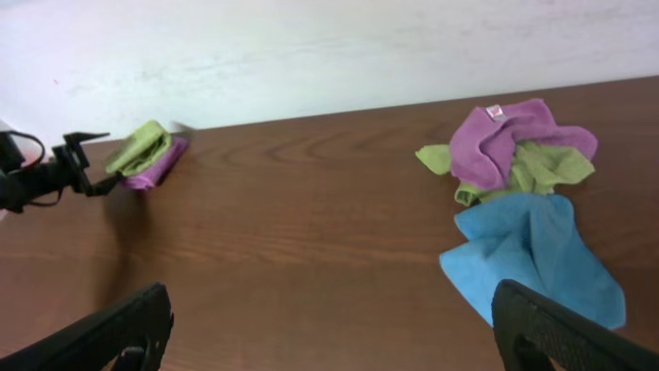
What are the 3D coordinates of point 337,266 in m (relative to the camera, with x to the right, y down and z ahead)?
(0.017, 0.129, 0.524)

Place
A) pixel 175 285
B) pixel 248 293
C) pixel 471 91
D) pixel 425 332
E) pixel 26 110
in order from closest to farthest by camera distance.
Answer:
pixel 425 332
pixel 248 293
pixel 175 285
pixel 471 91
pixel 26 110

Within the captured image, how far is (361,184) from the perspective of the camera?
607mm

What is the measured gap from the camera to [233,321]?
20.34 inches

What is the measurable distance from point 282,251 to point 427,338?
10.31 inches

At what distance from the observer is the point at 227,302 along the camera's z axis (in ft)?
1.769

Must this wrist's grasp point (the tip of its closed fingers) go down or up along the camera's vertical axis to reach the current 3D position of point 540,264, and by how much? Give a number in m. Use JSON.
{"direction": "down", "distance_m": 0.062}

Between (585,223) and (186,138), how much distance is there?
2.730 ft

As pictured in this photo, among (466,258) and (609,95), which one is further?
(609,95)

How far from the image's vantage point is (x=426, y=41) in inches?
23.71

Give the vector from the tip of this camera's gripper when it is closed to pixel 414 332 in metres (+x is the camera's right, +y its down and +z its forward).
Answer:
(0.116, 0.160, 0.343)

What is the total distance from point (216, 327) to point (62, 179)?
419 millimetres

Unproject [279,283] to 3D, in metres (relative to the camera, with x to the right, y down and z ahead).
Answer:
(-0.075, 0.160, 0.534)

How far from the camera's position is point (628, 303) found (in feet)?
1.285

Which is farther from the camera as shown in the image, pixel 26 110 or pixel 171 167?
pixel 26 110

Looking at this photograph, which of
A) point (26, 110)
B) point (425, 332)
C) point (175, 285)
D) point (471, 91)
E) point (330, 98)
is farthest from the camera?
point (26, 110)

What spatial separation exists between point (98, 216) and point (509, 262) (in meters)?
0.825

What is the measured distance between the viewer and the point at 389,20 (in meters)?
0.585

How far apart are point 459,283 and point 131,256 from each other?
60.4cm

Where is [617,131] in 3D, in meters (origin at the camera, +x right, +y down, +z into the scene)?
(0.466, -0.084, 0.529)

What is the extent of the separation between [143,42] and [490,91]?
2.392 feet

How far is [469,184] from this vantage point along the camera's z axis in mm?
496

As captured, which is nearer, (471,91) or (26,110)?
(471,91)

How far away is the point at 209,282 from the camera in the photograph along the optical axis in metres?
0.570

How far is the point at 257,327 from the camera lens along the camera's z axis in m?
0.500

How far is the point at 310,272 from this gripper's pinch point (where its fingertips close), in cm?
44.9

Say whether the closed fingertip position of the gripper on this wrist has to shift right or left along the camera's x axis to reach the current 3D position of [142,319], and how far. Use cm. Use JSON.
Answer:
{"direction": "left", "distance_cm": 4.5}
